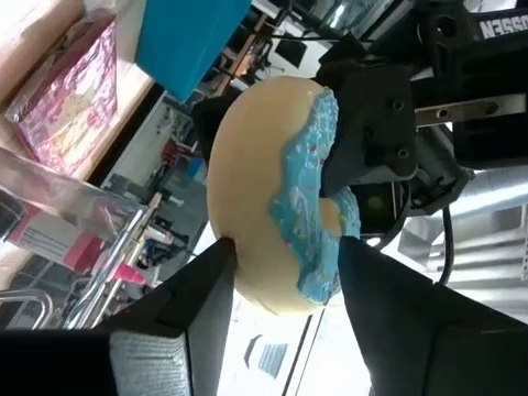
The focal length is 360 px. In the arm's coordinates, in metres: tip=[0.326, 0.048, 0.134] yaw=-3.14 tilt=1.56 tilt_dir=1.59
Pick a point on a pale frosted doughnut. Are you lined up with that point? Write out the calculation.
Pale frosted doughnut: pixel (268, 212)
Going straight down, the gripper lands at: (295, 255)
Gap right in the picture ≈ 0.009 m (measured parallel to the ground, though from here the point appears left of the landing spot)
Gap up in the picture ≈ -0.001 m
Picture right, in the arm's axes = (cos(yaw), sin(yaw)) = (cos(-3.14), sin(-3.14)) = (-1.000, -0.002)
Picture up, in the arm's axes = (-sin(yaw), cos(yaw)) = (0.002, -1.000)
Move = gap right × picture right + gap up × picture up = 0.009 × (-1.000, -0.002) + (-0.001) × (0.002, -1.000) = (-0.009, 0.001) m
New position = tip + move = (0.326, 0.048) + (-0.009, 0.001) = (0.317, 0.049) m
Distance to move = √((-0.009)² + 0.001²) = 0.009 m
Lined up (within 0.02 m)? 0.009 < 0.02, so yes
